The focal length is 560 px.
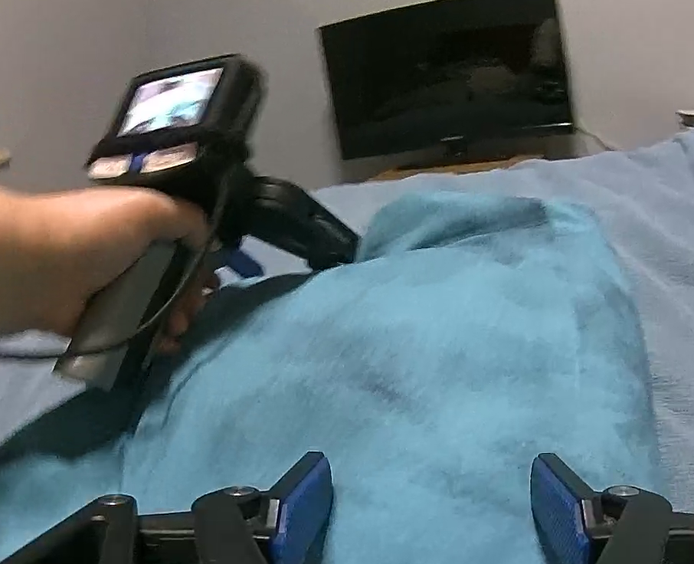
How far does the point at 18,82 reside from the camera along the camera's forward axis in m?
2.003

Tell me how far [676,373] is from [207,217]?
26.7cm

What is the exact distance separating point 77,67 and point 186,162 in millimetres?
2436

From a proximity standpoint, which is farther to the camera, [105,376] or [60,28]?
[60,28]

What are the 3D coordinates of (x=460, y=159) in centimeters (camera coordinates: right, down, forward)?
(35.1, -39.2, 178.3)

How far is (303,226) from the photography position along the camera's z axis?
321 millimetres

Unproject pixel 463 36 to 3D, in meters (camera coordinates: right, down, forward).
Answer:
(0.328, -0.744, 1.613)

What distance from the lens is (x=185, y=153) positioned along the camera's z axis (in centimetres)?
27.2

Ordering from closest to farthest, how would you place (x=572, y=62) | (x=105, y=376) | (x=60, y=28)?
(x=105, y=376) → (x=572, y=62) → (x=60, y=28)

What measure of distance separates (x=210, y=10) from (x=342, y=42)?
71.5 centimetres

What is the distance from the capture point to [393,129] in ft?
5.896

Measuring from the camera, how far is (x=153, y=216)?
0.261 metres

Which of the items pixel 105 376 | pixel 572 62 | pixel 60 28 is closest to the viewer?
pixel 105 376

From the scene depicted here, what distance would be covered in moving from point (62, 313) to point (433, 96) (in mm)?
1623

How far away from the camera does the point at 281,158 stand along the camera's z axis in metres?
2.169

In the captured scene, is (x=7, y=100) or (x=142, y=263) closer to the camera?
(x=142, y=263)

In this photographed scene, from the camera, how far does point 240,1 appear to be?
2044 millimetres

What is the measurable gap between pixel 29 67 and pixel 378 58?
146.9 centimetres

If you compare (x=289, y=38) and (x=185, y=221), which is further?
(x=289, y=38)

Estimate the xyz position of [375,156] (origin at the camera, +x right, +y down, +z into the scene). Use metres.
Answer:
(0.087, -0.405, 1.851)

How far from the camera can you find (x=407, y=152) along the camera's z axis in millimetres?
1856

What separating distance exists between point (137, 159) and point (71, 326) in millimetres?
88

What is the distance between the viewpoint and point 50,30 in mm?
2103
